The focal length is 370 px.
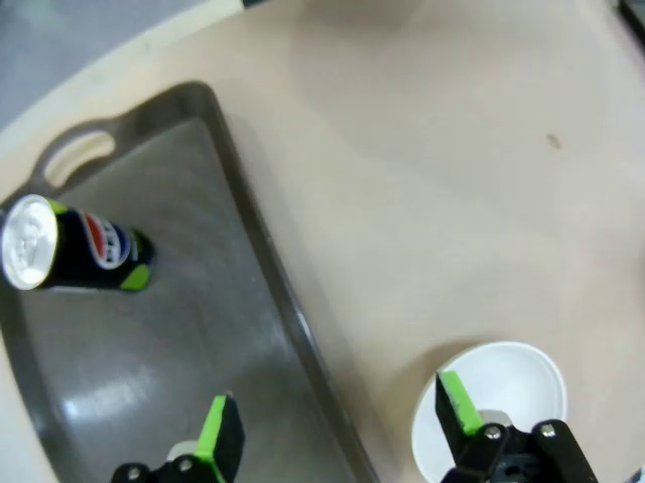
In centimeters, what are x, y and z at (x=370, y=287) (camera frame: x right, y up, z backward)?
(3.4, -2.9, -25.8)

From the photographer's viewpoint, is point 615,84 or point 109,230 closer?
point 109,230

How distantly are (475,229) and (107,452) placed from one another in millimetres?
363

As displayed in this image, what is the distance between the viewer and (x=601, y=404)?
235 mm

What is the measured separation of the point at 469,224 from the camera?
26.0 centimetres

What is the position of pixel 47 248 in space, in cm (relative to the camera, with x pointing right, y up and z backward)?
(-14.2, 0.0, -15.2)

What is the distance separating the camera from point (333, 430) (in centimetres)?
24.4

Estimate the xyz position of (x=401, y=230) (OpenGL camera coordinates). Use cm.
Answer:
(5.8, 1.2, -26.2)

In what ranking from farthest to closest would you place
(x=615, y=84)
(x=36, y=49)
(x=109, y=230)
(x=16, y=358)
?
(x=36, y=49)
(x=615, y=84)
(x=16, y=358)
(x=109, y=230)

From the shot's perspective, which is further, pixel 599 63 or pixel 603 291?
pixel 599 63

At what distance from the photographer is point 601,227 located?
0.831 ft

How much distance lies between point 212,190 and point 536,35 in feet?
1.13

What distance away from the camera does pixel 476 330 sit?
25.0 cm

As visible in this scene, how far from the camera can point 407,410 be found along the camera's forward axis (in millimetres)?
247

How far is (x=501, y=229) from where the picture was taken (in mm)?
258

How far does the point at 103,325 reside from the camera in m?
0.26

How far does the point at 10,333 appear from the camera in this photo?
24.9 cm

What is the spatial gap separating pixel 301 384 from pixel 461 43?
1.039 ft

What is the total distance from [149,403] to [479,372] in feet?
0.84

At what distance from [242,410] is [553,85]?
1.276 ft

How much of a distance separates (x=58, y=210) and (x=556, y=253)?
13.55 inches

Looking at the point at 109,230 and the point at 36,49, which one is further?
the point at 36,49

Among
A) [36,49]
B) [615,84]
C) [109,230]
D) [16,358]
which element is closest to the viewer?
[109,230]
